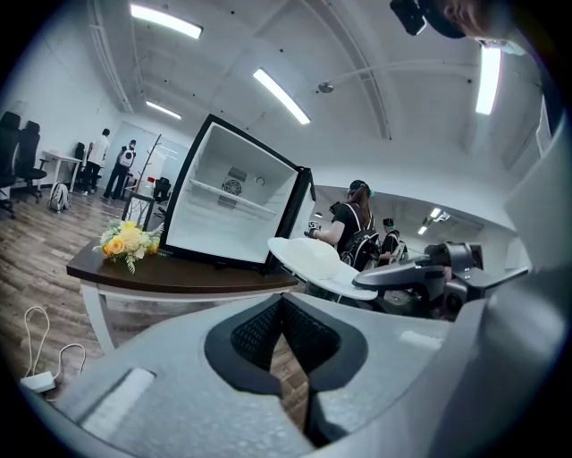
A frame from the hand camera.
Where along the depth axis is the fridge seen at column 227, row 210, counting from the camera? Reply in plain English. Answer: The camera sees the fridge seen at column 227, row 210 at a depth of 0.629 metres.
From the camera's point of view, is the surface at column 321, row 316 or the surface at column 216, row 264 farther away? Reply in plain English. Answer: Given the surface at column 216, row 264 and the surface at column 321, row 316, the farther one from the lens is the surface at column 216, row 264.
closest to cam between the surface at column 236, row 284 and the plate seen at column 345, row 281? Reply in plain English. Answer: Of the surface at column 236, row 284 and the plate seen at column 345, row 281, the camera is closer to the plate seen at column 345, row 281.
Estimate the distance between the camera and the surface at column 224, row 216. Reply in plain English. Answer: Along the camera's viewing axis, the surface at column 224, row 216 is 0.628 metres out.
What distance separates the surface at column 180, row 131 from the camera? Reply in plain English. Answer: The depth at the surface at column 180, row 131 is 3.218 metres.
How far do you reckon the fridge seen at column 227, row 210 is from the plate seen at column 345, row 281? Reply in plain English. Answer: The direct distance between the fridge seen at column 227, row 210 and the plate seen at column 345, row 281 works out to 0.606 metres.
